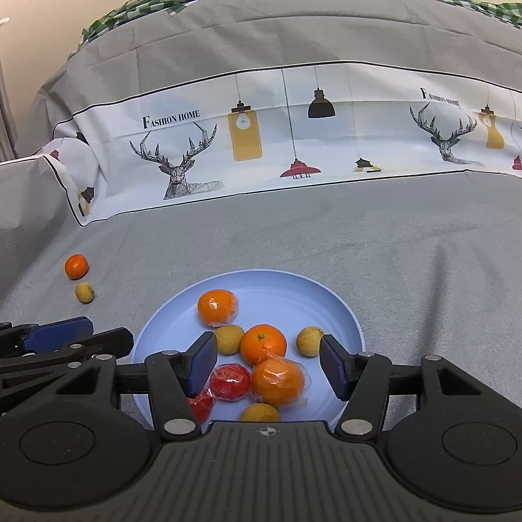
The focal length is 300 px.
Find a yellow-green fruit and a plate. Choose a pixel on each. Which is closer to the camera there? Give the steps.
Yellow-green fruit: pixel (308, 339), depth ≈ 24.4 cm
Plate: pixel (288, 301), depth ≈ 30.2 cm
Comparison: 24.4 < 30.2
Closer to the camera: yellow-green fruit
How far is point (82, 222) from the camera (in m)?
0.530
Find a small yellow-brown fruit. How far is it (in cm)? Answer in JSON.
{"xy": [85, 294], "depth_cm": 33.2}
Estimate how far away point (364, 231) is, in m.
0.400
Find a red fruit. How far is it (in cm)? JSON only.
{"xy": [230, 381], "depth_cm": 21.4}
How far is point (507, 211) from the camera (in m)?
0.405
